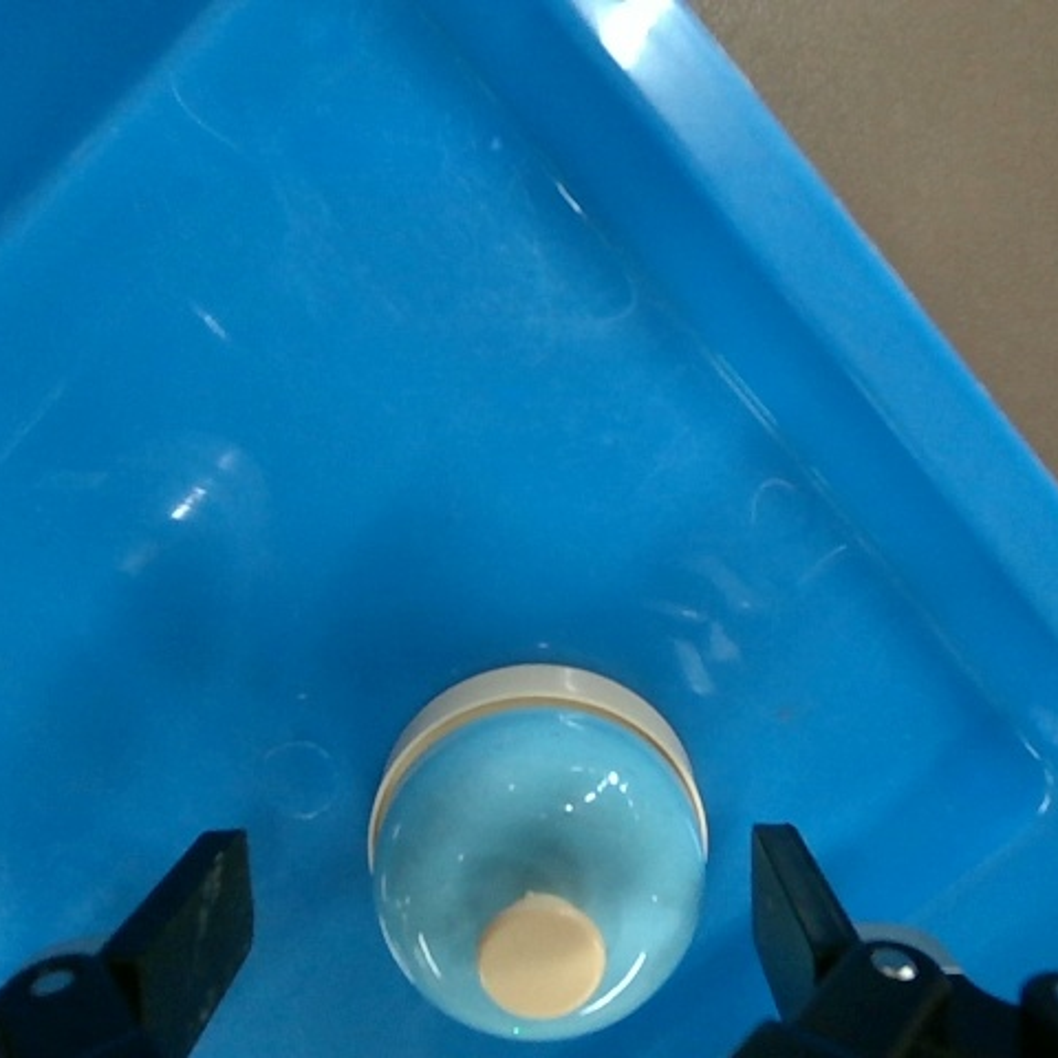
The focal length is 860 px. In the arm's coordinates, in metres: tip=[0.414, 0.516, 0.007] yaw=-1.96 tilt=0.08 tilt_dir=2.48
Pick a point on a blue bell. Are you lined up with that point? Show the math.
Blue bell: pixel (538, 827)
Spot straight below the gripper: (499, 842)
Offset right in the image ≈ 0.008 m
Offset up in the image ≈ 0.016 m
Image right, in the arm's axes = (cos(yaw), sin(yaw)) = (cos(-1.96), sin(-1.96)) = (-0.379, -0.925)
Image up, in the arm's axes = (-sin(yaw), cos(yaw)) = (0.925, -0.379)
Move = offset right * image right + offset up * image up = 0.008 * (-0.379, -0.925) + 0.016 * (0.925, -0.379) = (0.012, -0.013) m
Target = tip + move = (0.414, 0.516) + (0.012, -0.013) = (0.426, 0.503) m
Distance to move = sqrt(0.012^2 + (-0.013)^2) = 0.018 m
Lined up (within 0.02 m)? 0.018 < 0.02, so yes
